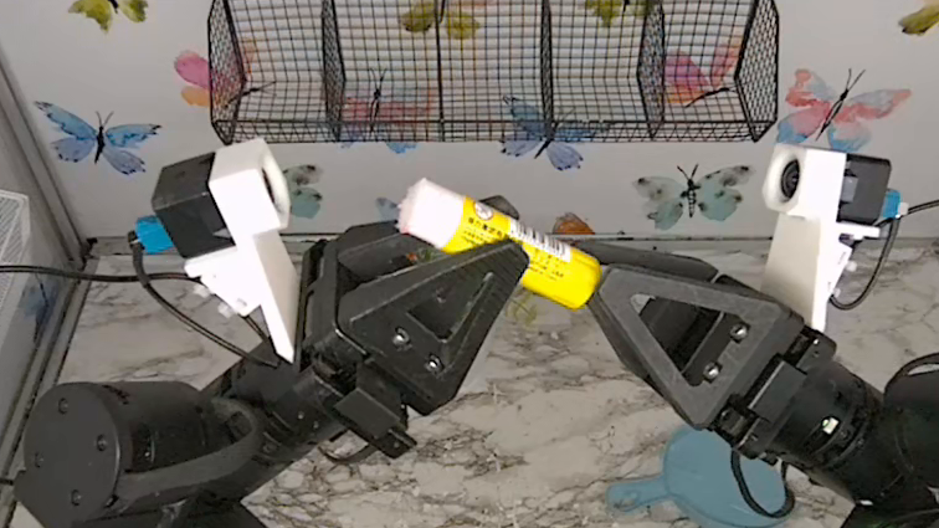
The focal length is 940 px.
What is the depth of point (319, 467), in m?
1.03
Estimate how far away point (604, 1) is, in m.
0.96
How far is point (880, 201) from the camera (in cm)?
43.8
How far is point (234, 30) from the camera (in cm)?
98.9
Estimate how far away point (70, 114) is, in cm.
111.6
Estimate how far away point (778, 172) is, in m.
0.45
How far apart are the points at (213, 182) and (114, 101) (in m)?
0.84
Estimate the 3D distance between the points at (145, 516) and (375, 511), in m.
0.59
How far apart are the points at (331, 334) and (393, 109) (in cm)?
78.9
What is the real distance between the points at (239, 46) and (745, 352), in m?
0.77
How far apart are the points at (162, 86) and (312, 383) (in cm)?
82.0
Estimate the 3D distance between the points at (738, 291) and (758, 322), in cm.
1.6
